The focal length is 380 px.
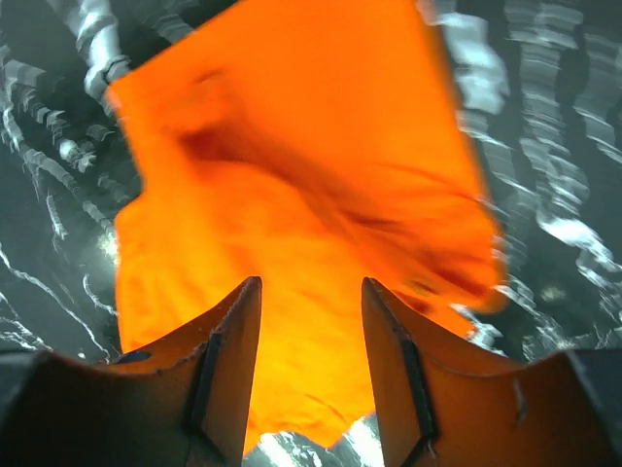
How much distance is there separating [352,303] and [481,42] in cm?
16.3

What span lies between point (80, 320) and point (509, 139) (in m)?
0.32

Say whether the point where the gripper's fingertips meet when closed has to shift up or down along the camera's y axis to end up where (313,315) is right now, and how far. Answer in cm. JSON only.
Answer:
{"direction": "down", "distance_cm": 3.0}

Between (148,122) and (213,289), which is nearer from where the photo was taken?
(148,122)

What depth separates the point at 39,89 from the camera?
0.710 ft

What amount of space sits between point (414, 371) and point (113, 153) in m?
0.23

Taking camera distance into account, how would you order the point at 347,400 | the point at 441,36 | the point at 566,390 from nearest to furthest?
the point at 566,390, the point at 441,36, the point at 347,400

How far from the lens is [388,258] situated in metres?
0.22

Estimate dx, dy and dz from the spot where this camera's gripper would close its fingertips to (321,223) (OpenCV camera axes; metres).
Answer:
(0.005, -0.027, 0.066)

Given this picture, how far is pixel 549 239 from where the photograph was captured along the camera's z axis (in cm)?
25.1

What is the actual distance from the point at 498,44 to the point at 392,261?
13.2 cm

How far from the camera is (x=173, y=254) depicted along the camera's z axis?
0.24 meters

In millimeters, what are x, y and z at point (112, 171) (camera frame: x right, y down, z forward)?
(-126, -41, 235)

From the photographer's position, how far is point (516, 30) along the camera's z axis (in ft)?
0.66

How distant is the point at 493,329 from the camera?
281mm

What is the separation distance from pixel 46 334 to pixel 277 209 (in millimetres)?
217

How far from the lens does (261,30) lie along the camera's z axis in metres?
0.20

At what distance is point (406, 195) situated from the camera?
23.1cm

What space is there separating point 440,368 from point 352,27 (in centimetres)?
19.2

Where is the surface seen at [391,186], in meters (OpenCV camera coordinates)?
(0.046, -0.031, 0.230)

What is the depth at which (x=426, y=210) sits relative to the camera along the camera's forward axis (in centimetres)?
23.1

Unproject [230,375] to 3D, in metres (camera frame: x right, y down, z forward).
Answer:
(-0.021, 0.034, 0.095)

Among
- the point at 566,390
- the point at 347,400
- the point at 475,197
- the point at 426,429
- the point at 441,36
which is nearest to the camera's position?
the point at 566,390

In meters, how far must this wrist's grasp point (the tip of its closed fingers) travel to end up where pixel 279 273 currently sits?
0.08

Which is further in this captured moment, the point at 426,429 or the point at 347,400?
the point at 347,400

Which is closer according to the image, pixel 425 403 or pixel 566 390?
pixel 566 390

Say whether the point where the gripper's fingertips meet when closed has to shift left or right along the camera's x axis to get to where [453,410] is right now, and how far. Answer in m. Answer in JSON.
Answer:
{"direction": "right", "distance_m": 0.022}
